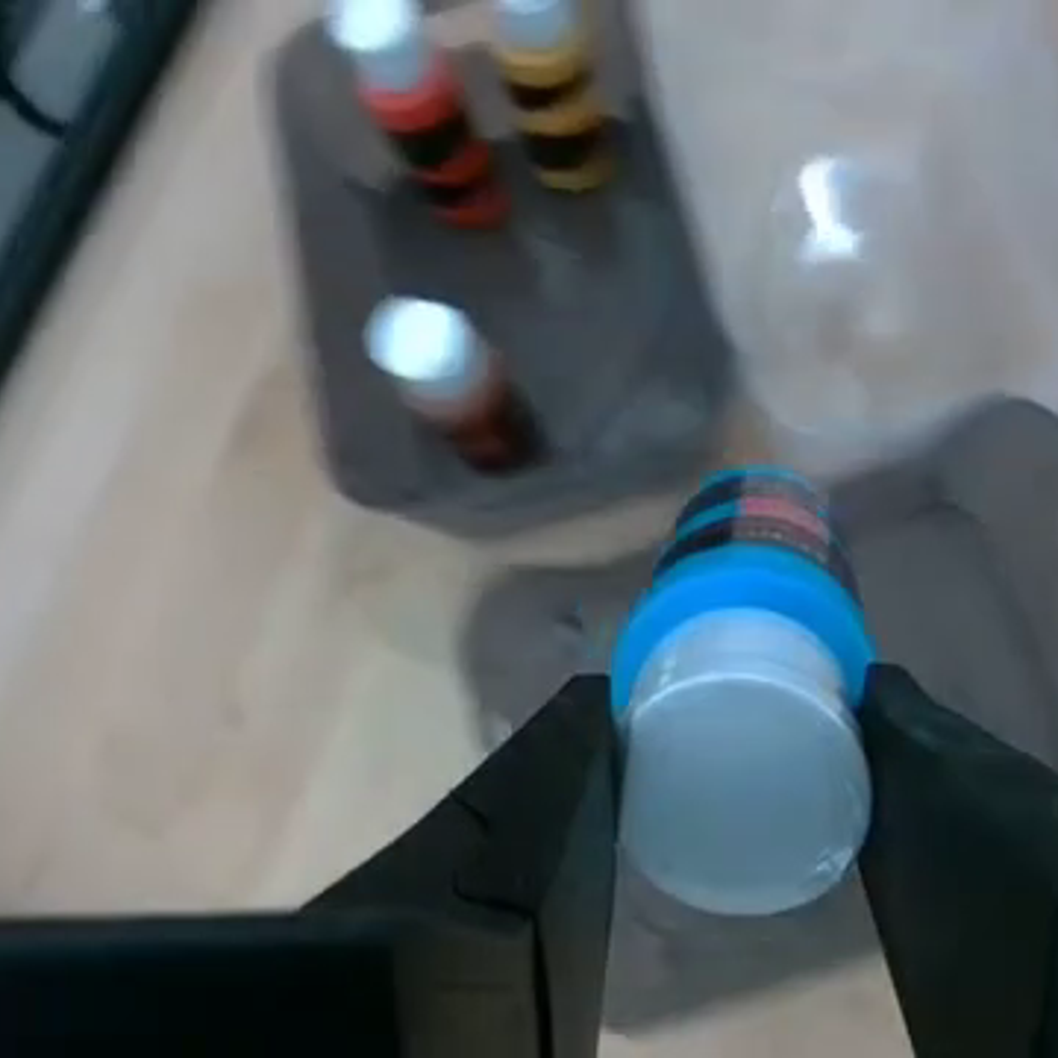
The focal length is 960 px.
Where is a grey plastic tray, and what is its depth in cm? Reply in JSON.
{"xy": [574, 283], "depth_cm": 41.3}
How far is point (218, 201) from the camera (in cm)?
44.2
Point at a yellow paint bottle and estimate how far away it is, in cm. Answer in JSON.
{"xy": [548, 63], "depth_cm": 34.2}
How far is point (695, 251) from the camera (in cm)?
41.3
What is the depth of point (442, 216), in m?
0.414
